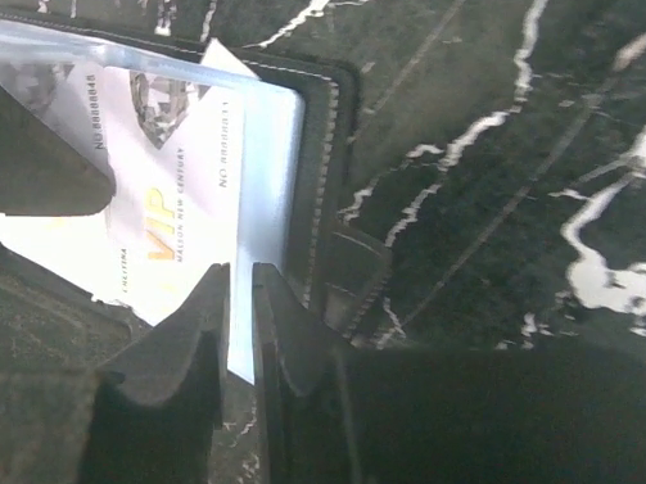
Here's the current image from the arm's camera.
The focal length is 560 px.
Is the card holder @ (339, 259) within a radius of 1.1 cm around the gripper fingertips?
no
